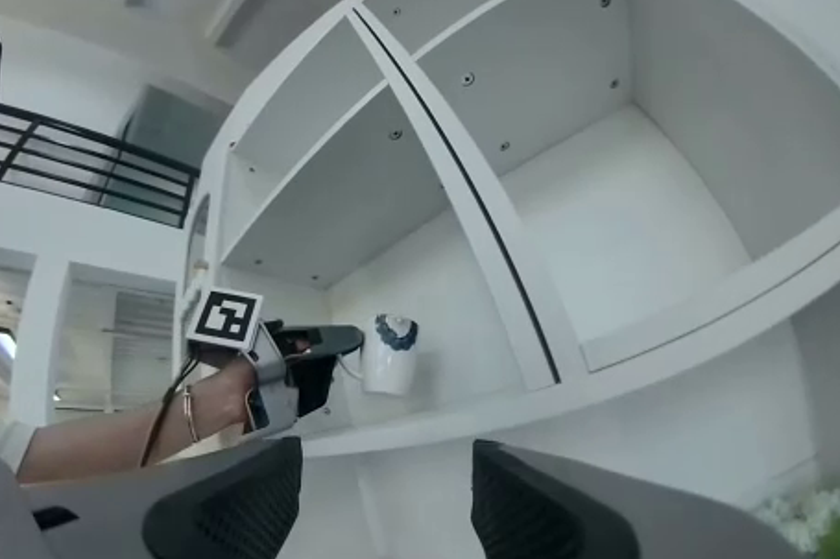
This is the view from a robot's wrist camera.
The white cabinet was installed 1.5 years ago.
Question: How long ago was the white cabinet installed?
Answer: The white cabinet was installed 1.5 years ago.

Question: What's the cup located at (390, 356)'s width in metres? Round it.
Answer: roughly 0.07 m

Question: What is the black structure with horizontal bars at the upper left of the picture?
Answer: It is a railing.

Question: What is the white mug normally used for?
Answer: Holding drinks

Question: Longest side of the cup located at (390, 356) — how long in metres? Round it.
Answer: roughly 0.10 m

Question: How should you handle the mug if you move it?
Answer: Grip it gently and keep it upright

